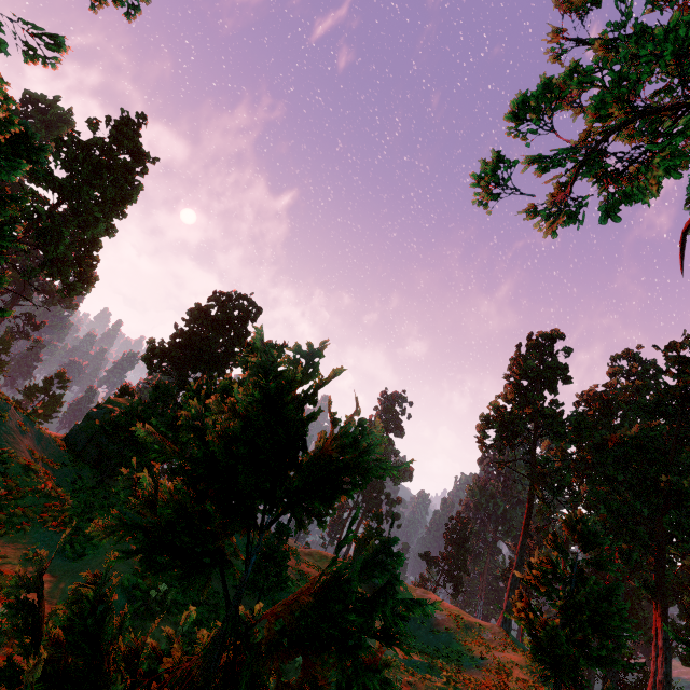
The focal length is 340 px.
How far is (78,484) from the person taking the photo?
55.2 feet

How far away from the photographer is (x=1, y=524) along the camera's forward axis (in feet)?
36.3

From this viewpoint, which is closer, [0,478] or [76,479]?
[0,478]

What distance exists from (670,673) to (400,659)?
1669 centimetres

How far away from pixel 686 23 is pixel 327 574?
83.3 ft

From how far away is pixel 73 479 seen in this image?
16.9 m

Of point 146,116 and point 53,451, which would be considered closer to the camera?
point 53,451

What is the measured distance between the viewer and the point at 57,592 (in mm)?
9562

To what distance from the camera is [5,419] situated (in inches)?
571

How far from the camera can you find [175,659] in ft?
8.02

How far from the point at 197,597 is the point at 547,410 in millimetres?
32013

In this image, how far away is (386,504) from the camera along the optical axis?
239 ft

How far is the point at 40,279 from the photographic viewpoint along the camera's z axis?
7456cm

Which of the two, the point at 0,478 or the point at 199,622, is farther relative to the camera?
the point at 0,478

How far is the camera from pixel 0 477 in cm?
1239

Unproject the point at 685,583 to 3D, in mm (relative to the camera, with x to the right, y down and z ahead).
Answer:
(37096, 26044, 37625)

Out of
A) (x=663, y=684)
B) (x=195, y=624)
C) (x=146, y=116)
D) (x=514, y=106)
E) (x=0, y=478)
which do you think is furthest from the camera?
(x=146, y=116)

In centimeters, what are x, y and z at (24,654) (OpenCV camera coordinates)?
(-153, 147, 164)

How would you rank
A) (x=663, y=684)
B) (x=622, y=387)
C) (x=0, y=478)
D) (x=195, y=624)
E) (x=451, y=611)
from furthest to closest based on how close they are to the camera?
(x=622, y=387)
(x=451, y=611)
(x=663, y=684)
(x=0, y=478)
(x=195, y=624)

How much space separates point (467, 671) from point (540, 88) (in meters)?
34.6

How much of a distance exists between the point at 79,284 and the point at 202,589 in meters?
40.2

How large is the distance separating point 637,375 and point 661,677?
134 ft

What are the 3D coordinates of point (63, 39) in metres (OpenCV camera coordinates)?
(-7.79, -8.44, 9.53)
